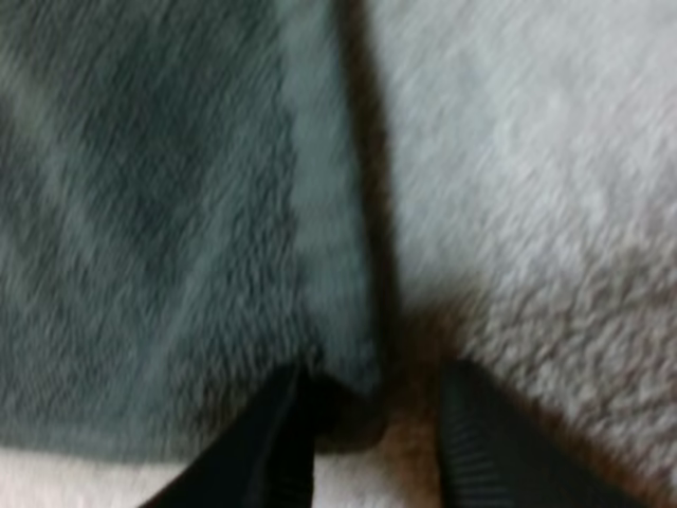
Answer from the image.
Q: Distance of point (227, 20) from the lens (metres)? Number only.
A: 0.137
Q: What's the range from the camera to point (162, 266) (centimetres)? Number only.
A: 15.2
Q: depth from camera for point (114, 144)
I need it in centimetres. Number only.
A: 15.1
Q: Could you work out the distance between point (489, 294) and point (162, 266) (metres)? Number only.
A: 0.079
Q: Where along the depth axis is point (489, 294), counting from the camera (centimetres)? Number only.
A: 11.2
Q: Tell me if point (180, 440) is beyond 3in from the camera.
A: yes
